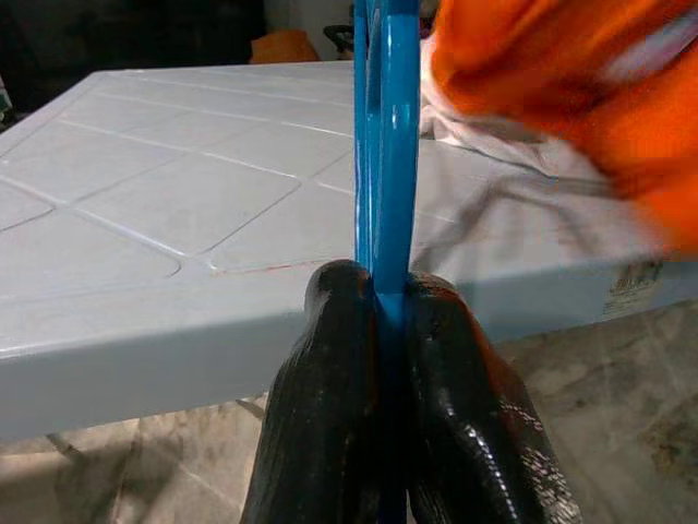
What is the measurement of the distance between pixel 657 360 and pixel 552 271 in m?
1.19

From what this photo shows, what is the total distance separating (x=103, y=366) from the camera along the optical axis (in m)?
0.15

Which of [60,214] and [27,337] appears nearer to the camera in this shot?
[27,337]

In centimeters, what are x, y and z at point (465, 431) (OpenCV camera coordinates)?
(1.4, 2.2, 5.6)

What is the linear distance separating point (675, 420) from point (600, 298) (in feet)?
3.40

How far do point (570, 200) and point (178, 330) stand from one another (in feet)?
0.75

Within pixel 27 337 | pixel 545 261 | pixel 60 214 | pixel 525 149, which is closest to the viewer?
pixel 27 337

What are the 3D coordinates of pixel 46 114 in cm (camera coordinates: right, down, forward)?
(-33.2, -15.7, 46.0)

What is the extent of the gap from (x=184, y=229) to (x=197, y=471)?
78.0cm

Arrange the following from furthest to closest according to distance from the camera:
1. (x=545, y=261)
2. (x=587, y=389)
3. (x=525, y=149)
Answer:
(x=587, y=389)
(x=525, y=149)
(x=545, y=261)

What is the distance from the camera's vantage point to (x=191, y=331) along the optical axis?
0.16 metres

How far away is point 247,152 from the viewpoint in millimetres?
349

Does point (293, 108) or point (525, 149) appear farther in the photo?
point (293, 108)

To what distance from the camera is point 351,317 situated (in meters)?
0.07

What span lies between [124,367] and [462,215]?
181 mm

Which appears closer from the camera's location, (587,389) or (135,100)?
(135,100)

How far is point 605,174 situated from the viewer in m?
0.28

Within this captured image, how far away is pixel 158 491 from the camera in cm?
81.6

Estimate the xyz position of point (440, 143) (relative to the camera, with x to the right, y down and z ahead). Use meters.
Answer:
(0.067, -0.097, 0.361)

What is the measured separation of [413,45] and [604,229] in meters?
0.20

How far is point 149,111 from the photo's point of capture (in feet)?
1.56

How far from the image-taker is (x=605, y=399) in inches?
40.49

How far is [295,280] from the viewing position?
7.38 inches
